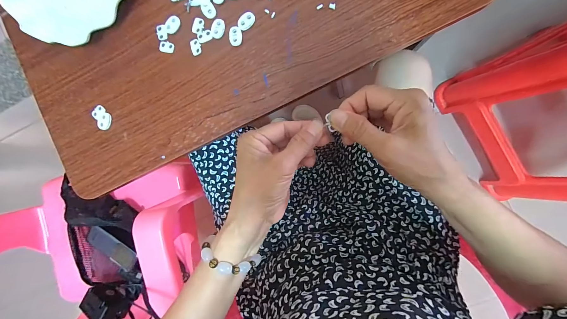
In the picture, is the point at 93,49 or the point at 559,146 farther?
the point at 559,146

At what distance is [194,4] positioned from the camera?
308mm

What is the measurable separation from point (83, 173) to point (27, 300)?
970 millimetres

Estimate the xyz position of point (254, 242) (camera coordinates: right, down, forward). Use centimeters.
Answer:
(-2.8, 8.0, 23.6)

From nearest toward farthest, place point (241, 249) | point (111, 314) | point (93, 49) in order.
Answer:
1. point (241, 249)
2. point (93, 49)
3. point (111, 314)

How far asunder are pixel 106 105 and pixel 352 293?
0.381 meters

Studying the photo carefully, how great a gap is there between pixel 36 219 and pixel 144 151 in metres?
0.524

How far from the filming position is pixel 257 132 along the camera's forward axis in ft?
0.795

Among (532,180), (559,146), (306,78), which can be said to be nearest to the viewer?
(306,78)

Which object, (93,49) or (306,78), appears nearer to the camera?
(306,78)

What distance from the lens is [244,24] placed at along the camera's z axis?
0.973ft

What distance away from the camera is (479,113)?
640mm

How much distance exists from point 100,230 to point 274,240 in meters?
0.424

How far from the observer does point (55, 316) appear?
0.973 metres

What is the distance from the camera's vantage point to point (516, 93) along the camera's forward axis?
539mm

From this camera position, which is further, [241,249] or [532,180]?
[532,180]

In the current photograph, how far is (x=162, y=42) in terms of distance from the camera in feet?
1.031

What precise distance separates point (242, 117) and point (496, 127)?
0.666 meters

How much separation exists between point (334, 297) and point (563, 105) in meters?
1.047

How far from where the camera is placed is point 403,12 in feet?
0.912

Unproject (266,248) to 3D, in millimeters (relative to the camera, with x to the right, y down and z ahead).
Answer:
(-28, 149, 409)

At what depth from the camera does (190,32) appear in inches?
12.21

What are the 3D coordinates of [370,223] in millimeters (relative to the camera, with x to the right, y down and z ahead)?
(132, 96, 370)
